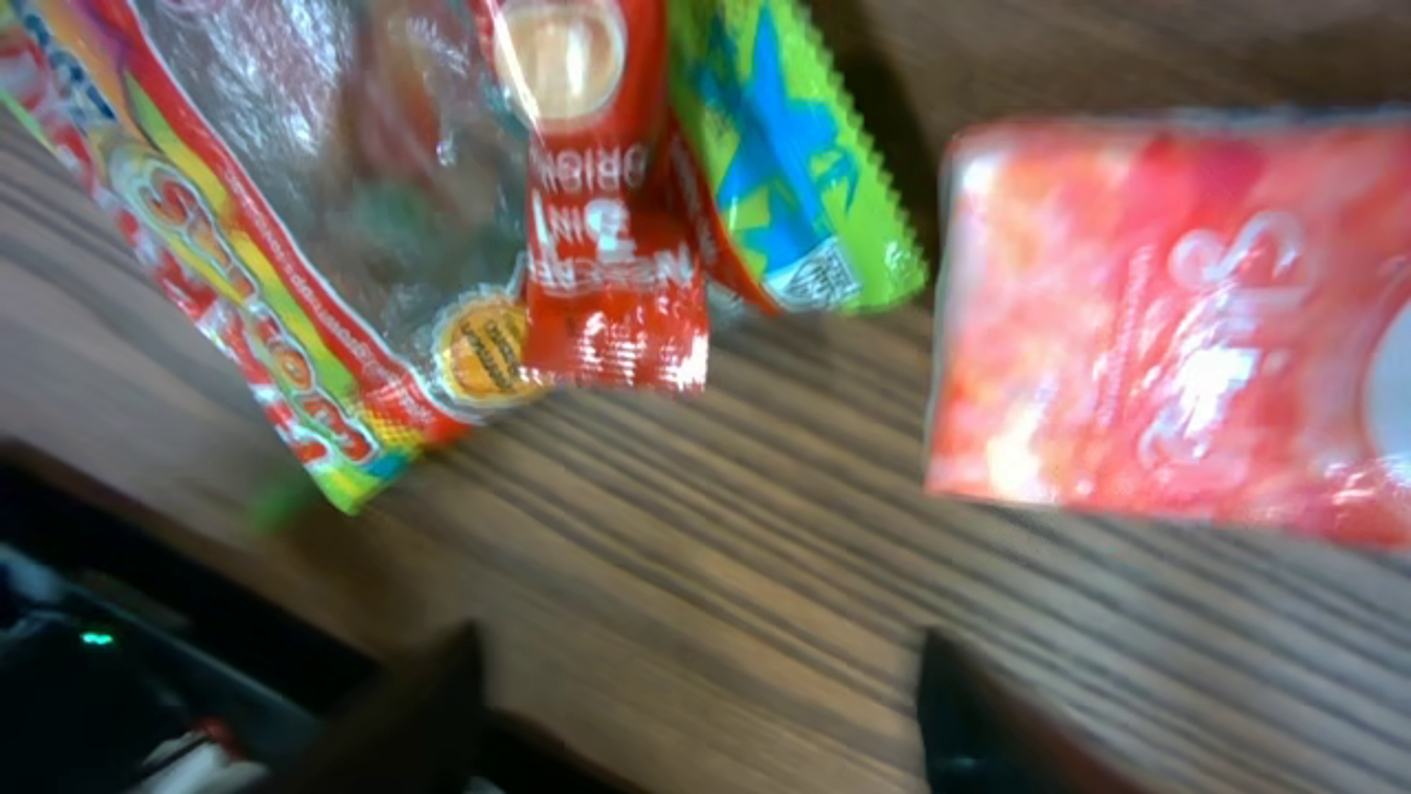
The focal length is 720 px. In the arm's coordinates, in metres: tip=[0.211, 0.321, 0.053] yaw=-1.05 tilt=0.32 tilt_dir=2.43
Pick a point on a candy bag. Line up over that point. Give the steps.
Candy bag: pixel (1173, 349)
Where the gripper would land: (795, 407)
Offset right in the image ≈ 0.054 m
Offset up in the image ≈ 0.036 m
Image right, in the arm's axes = (cos(yaw), sin(yaw)) = (cos(-1.05), sin(-1.05)) = (0.498, -0.867)
Image up, in the arm's axes = (-sin(yaw), cos(yaw)) = (0.867, 0.498)
Move = offset right * image right + offset up * image up = 0.054 * (0.498, -0.867) + 0.036 * (0.867, 0.498) = (0.058, -0.029) m
Target = tip + move = (0.211, 0.321) + (0.058, -0.029) = (0.269, 0.292) m
Distance to move = sqrt(0.058^2 + (-0.029)^2) = 0.065 m
Lined up before the move (within 0.02 m)? 0.065 >= 0.02, so no
